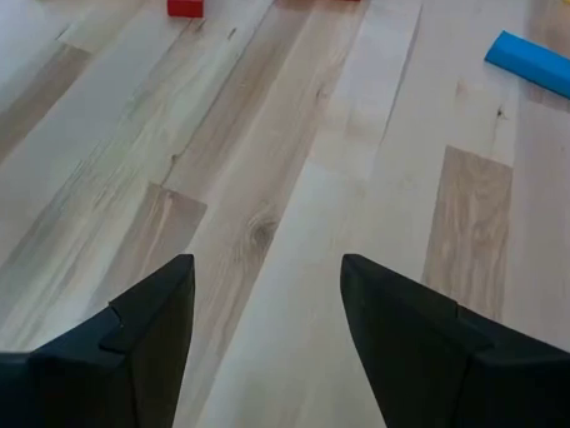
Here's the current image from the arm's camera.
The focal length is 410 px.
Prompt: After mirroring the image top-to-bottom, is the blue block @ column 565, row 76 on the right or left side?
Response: Right.

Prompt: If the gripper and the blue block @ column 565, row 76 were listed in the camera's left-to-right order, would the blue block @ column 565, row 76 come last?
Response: Yes.

